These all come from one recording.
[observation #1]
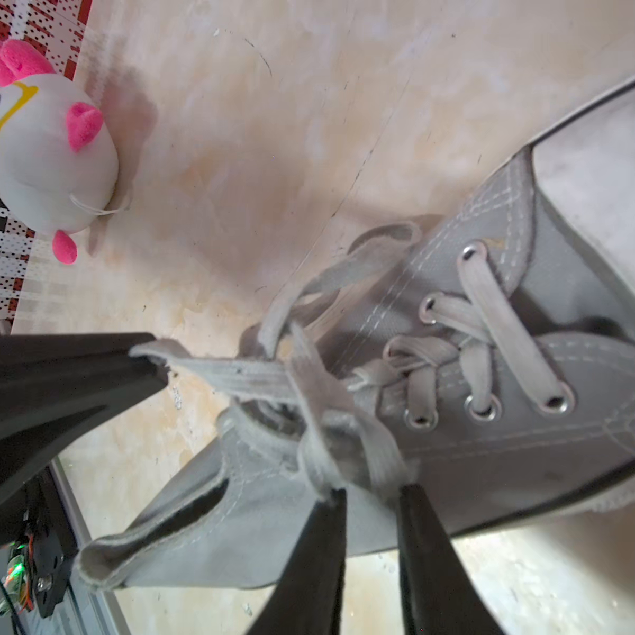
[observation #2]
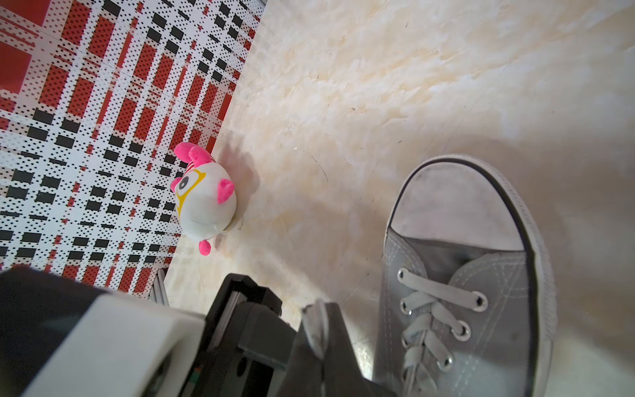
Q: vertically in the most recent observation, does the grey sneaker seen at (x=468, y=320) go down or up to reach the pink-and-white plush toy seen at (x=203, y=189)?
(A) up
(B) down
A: A
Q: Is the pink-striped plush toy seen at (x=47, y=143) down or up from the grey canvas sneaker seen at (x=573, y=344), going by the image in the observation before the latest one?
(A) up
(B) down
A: A
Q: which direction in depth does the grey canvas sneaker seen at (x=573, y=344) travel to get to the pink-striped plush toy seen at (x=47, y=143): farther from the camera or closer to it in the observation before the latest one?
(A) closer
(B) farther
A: B
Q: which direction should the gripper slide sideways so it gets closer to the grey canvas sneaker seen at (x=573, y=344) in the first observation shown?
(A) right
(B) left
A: A
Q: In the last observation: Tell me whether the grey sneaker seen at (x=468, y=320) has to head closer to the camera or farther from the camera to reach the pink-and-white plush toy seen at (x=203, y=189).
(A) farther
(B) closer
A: A
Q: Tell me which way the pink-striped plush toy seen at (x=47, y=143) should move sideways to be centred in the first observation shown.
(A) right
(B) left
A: A
